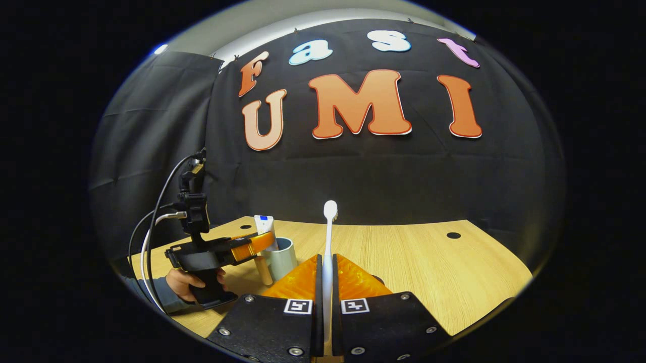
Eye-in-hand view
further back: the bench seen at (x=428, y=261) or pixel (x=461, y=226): pixel (x=461, y=226)
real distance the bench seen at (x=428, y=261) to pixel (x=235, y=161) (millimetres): 986
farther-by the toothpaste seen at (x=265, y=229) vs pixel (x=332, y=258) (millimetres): 142
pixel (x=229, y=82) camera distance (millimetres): 713
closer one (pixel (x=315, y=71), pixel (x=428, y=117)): pixel (x=428, y=117)
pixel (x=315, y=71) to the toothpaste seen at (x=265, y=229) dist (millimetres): 716
